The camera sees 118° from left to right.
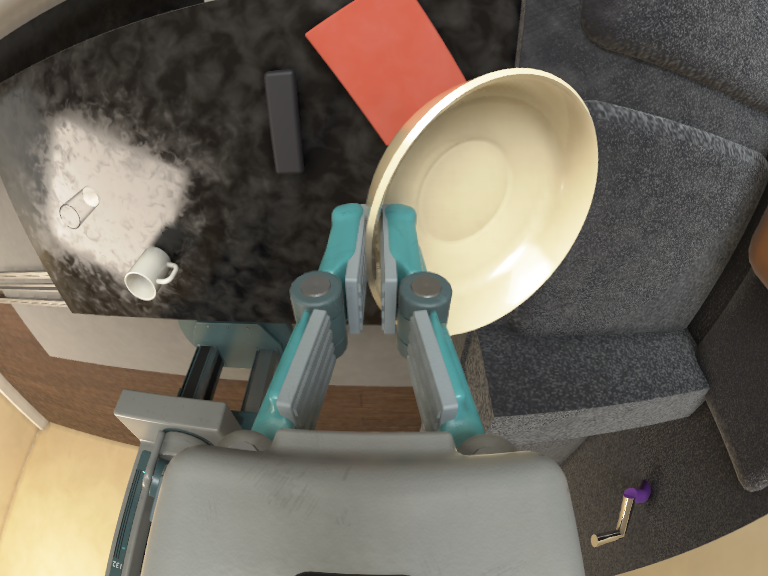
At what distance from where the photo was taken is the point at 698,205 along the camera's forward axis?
0.558 metres

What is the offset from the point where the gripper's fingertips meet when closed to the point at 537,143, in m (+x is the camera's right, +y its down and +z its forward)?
(0.079, -0.058, 0.029)

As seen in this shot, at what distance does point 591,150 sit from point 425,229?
3.61 inches

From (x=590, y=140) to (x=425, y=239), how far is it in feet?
0.310

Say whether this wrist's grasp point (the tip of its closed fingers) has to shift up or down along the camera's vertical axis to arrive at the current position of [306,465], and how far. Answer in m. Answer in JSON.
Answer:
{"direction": "down", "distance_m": 0.041}

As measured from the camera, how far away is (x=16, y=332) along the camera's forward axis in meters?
1.716

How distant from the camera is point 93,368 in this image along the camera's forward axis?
190.9 cm

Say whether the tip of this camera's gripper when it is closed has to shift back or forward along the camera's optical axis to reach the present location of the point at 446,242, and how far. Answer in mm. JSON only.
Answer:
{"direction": "forward", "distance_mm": 50}

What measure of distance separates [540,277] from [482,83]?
12.2 cm

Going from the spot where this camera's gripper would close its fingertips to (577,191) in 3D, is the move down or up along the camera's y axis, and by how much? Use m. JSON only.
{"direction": "up", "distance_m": 0.037}

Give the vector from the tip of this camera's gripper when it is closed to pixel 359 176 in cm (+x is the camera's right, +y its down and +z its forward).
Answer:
(-3.8, -17.8, 48.6)

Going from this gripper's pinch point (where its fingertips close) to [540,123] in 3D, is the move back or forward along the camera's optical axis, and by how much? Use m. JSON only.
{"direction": "forward", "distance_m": 0.019}

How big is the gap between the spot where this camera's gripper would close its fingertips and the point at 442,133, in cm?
5.7

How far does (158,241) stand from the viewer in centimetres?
70.6

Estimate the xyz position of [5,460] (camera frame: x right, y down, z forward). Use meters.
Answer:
(-3.833, 1.747, 2.082)

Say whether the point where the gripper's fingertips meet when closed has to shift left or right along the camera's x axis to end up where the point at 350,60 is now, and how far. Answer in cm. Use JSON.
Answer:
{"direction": "left", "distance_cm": 4.4}

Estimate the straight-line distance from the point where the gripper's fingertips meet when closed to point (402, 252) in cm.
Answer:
2.4

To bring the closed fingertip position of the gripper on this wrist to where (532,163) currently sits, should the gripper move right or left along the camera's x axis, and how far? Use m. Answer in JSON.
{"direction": "right", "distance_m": 0.079}

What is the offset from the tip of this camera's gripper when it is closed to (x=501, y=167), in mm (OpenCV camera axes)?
(61, -46, 36)

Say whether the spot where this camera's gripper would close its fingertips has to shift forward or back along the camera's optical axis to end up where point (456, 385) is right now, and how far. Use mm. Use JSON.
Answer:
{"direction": "back", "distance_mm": 56}
